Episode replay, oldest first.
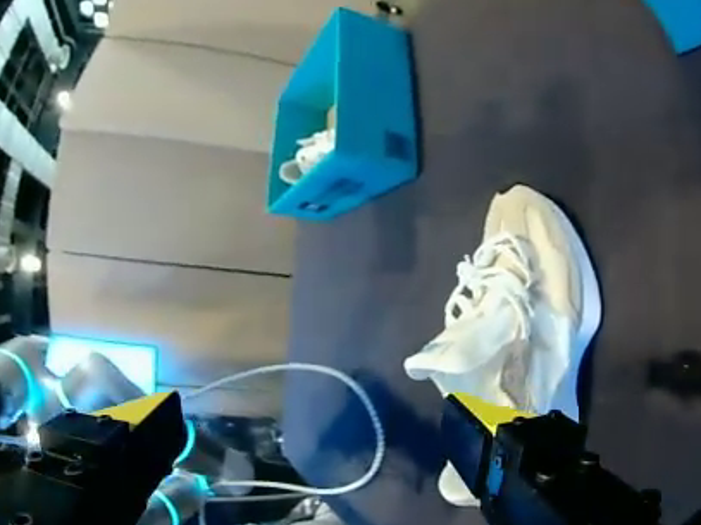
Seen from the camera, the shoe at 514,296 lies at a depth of 0.252 meters.
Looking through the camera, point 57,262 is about 1.500 meters away.
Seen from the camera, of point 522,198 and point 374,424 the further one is point 374,424.
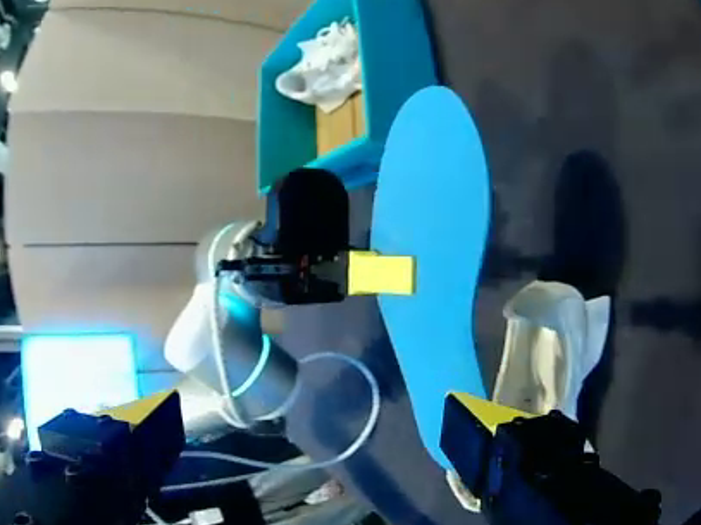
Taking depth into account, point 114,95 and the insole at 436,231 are 1.827 meters apart.
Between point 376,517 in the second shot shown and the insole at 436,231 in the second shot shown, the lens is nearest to the insole at 436,231 in the second shot shown.
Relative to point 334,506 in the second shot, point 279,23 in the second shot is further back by 0.651 meters.
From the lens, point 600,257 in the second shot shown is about 0.308 meters away.
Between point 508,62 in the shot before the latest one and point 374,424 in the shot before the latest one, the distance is 0.572 meters.
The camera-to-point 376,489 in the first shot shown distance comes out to 0.527 meters.
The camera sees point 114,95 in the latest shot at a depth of 1.347 meters.
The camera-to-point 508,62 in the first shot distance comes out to 0.367 meters.
